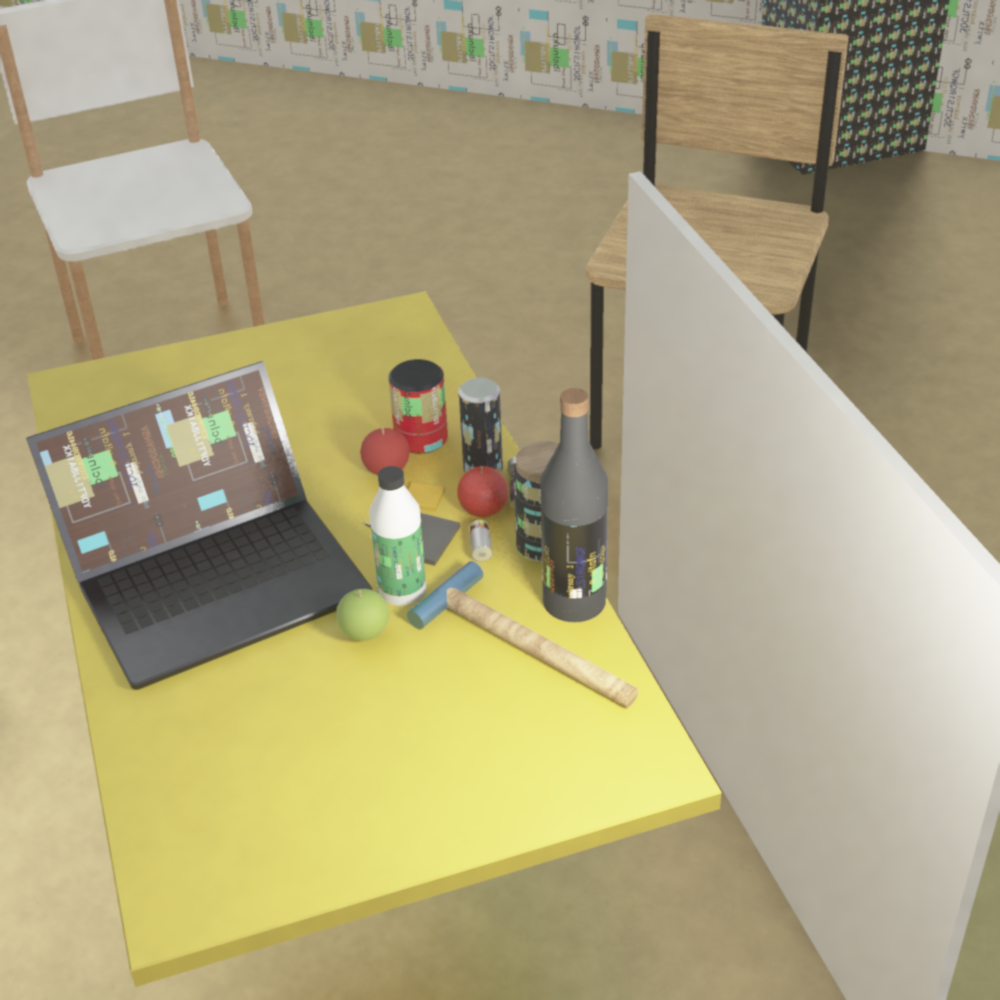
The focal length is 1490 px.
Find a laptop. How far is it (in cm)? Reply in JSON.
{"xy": [190, 524], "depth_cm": 187.6}
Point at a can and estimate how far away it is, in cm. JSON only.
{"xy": [419, 404], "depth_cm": 196.6}
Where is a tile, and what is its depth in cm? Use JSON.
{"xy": [426, 495], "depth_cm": 194.4}
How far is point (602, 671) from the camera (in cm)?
166.3
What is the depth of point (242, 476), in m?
1.898
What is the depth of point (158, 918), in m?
1.461
